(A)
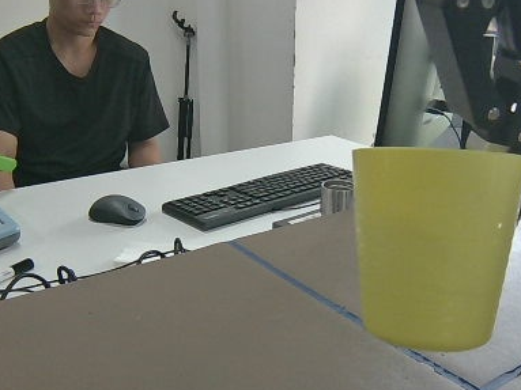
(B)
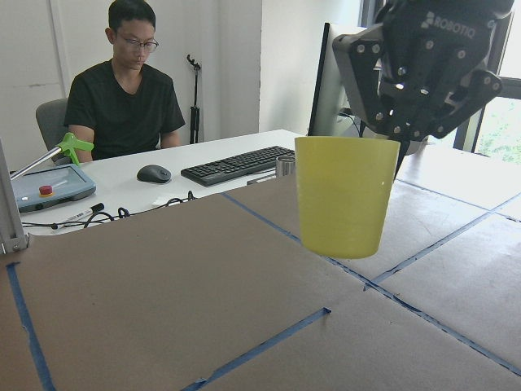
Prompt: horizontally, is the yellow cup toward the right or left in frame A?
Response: right

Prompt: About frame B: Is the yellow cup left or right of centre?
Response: right

